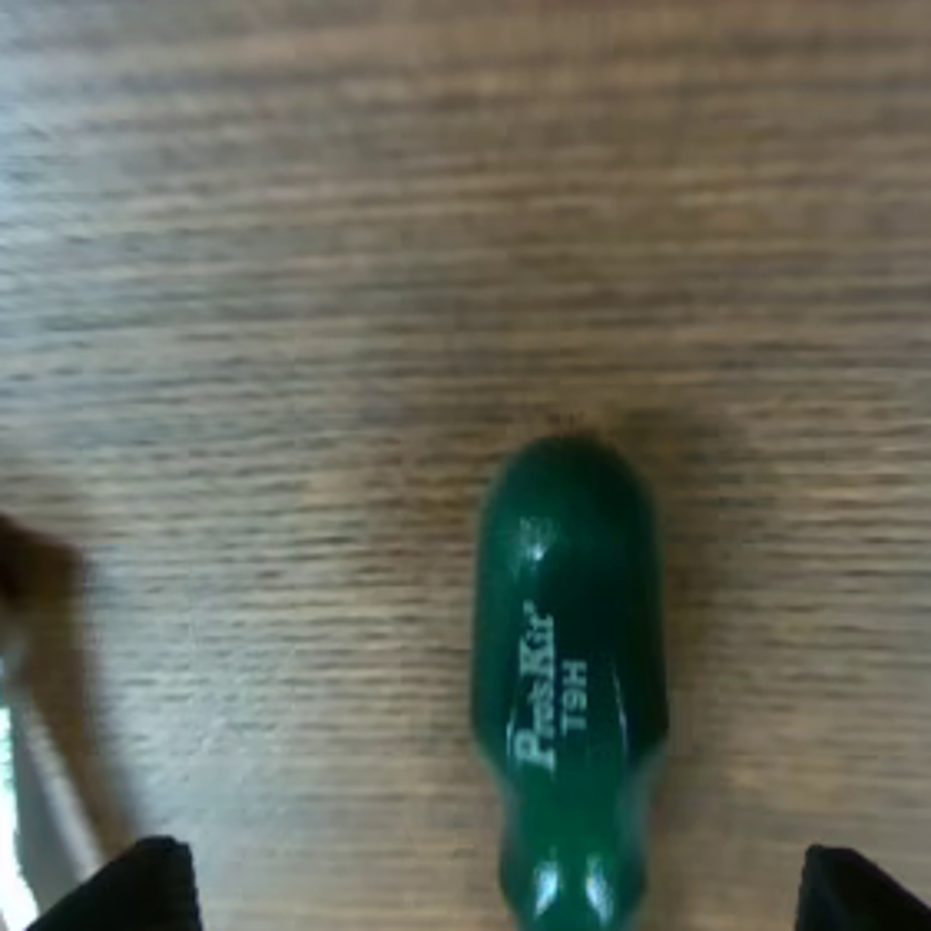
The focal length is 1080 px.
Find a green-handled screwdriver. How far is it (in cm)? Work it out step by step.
Location: (568, 690)
Opposite edges: (495, 768), (654, 768)
Size in the image = 654 - 495 = 159 px
Actual size ≈ 1.5 cm
Depth = focal length × actual size / size in the image = 1080 × 1.5 / 159 = 10.2 cm
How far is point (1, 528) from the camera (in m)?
0.117
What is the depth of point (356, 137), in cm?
9.6
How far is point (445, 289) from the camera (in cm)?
10.1
